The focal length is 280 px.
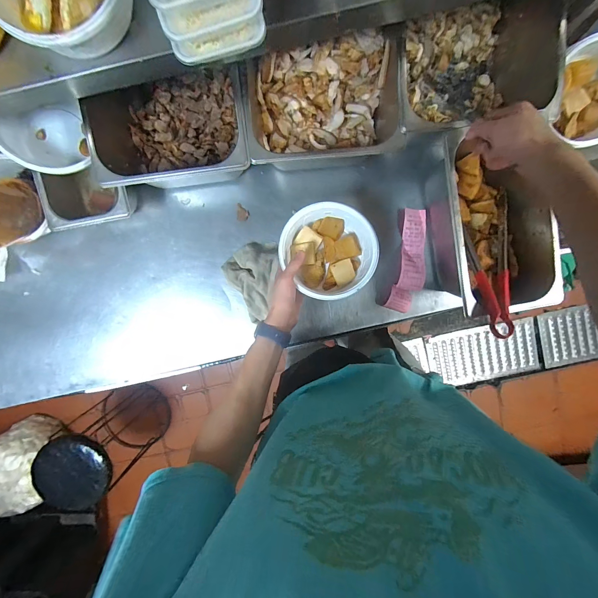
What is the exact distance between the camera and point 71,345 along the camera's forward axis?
65.2 cm

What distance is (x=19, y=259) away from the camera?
63.1 centimetres

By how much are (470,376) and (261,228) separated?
4.840 ft

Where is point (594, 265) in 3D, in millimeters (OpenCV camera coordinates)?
(327, -37, 312)

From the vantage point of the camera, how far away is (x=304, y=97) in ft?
1.815

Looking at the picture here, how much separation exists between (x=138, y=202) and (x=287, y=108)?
1.228 feet

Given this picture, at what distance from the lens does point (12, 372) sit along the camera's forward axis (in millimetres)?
666

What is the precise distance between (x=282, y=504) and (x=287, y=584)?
2.45 inches

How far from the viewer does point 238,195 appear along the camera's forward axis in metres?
0.617

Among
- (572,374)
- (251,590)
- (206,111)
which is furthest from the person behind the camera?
(572,374)

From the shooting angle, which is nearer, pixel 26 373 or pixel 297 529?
pixel 297 529

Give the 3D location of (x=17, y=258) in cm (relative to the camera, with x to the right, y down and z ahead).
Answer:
(-63.0, -9.0, 63.1)

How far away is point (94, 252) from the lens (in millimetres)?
633

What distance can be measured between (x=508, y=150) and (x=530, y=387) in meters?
1.773

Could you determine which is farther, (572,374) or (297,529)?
(572,374)

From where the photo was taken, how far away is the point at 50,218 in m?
0.530

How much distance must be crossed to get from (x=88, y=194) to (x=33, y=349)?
1.264ft

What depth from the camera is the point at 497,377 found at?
1.519 m

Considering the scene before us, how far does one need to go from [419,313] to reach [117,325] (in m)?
0.695

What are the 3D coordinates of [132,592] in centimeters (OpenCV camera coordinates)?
(-13.7, 24.1, 23.2)

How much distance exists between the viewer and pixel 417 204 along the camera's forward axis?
0.616 metres

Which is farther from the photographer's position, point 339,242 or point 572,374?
point 572,374

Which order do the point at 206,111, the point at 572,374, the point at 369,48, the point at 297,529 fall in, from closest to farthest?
1. the point at 297,529
2. the point at 369,48
3. the point at 206,111
4. the point at 572,374
